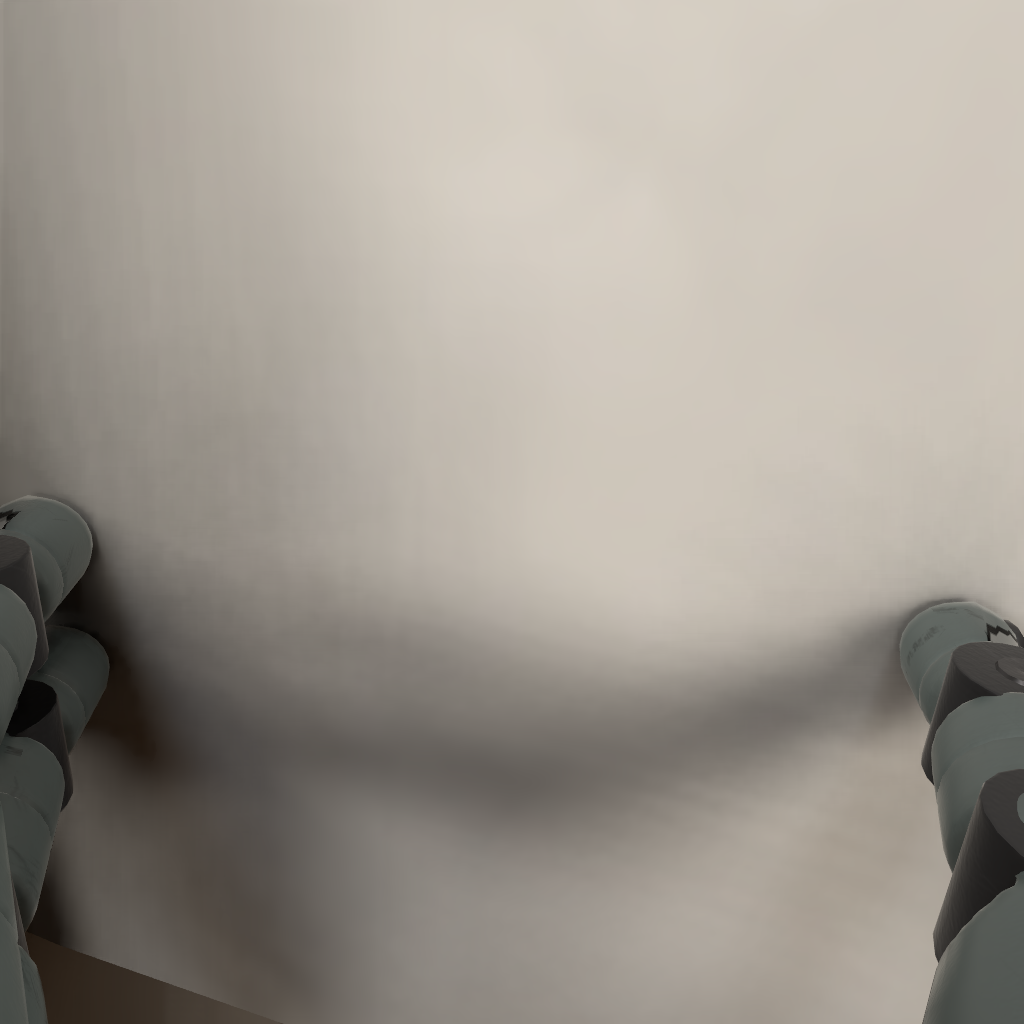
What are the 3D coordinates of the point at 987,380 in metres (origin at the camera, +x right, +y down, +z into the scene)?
(0.073, -0.020, 0.116)

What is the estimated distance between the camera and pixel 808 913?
0.15 metres

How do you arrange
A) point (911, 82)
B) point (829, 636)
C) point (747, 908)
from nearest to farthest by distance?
point (911, 82)
point (829, 636)
point (747, 908)

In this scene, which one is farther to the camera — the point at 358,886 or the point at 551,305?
the point at 358,886

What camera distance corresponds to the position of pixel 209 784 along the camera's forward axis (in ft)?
0.46

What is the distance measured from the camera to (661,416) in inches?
4.64

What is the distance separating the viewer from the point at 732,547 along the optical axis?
4.94 inches

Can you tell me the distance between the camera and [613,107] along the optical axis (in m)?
0.10

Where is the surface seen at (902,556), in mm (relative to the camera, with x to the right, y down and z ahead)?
(65, 7, 126)

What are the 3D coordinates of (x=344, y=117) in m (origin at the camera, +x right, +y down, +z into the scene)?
(-0.023, -0.054, 0.103)

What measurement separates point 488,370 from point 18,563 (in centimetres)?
6.8

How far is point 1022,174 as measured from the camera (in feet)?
0.35

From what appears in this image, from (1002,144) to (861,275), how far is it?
0.02 m

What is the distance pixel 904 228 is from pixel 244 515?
0.360 feet

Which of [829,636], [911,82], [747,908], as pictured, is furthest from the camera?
[747,908]

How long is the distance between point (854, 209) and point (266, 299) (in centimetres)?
8.6

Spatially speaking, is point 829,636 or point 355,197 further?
point 829,636

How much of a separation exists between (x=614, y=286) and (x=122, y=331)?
74 millimetres

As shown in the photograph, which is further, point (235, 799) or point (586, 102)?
point (235, 799)

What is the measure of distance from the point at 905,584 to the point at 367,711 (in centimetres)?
9.6

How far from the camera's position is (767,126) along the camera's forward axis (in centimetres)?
10.4

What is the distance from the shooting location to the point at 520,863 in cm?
14.8

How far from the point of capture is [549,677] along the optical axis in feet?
0.44
